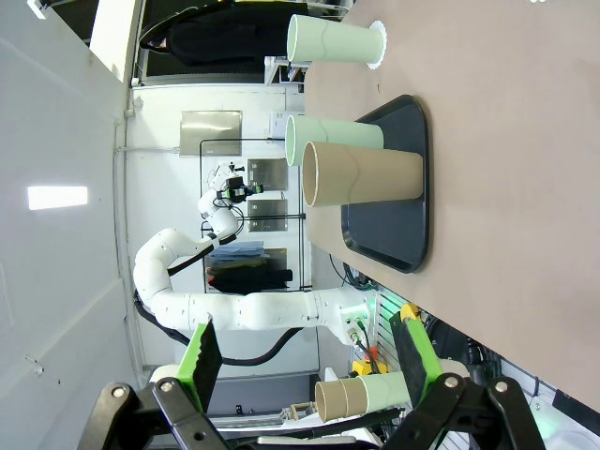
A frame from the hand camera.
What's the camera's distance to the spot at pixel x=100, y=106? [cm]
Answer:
approx. 317.0 cm
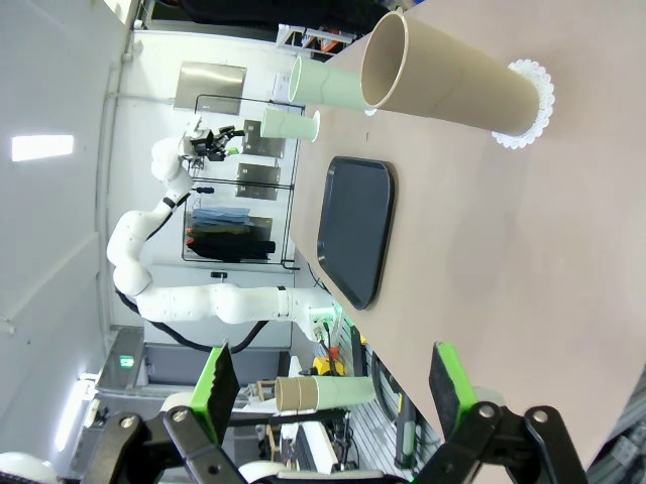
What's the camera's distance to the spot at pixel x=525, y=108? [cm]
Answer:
approx. 28.6 cm
